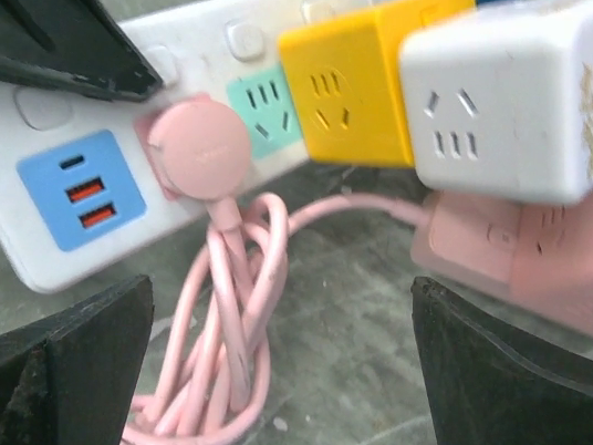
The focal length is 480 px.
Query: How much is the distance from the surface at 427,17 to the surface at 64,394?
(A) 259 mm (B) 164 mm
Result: (B)
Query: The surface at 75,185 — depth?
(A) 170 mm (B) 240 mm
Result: (A)
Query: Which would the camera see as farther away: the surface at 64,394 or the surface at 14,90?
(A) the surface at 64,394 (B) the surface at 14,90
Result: (B)
